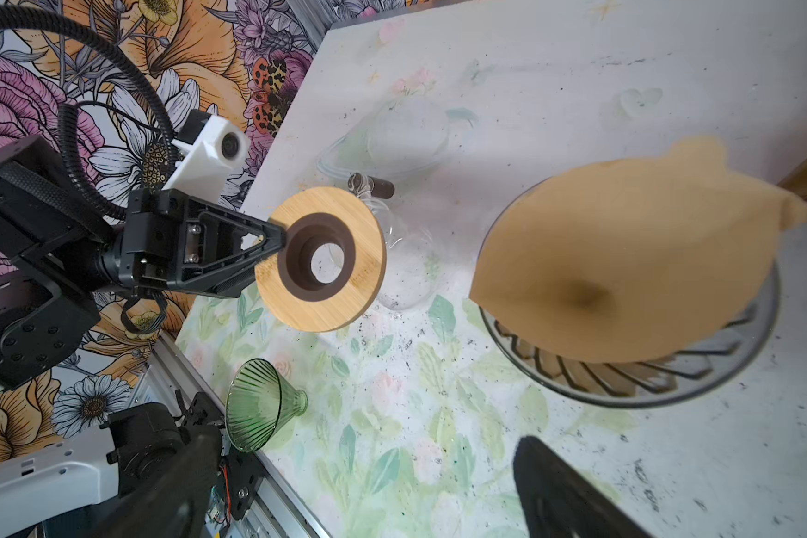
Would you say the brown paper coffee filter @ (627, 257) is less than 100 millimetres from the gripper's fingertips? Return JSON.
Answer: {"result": false}
